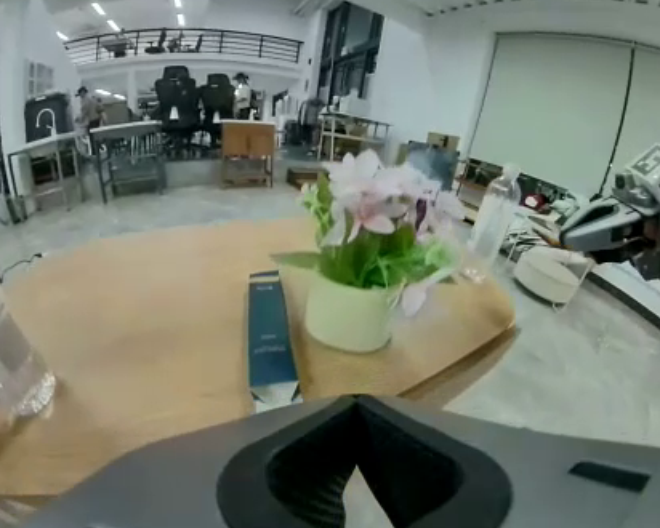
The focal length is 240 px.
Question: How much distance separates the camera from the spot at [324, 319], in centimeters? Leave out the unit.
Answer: 24.1

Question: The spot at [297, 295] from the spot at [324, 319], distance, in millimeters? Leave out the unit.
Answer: 104

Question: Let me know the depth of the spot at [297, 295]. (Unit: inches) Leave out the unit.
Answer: 13.2

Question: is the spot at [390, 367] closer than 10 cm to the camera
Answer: no

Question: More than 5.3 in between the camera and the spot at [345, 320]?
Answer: yes

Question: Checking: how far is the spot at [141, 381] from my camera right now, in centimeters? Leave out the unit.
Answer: 18.9

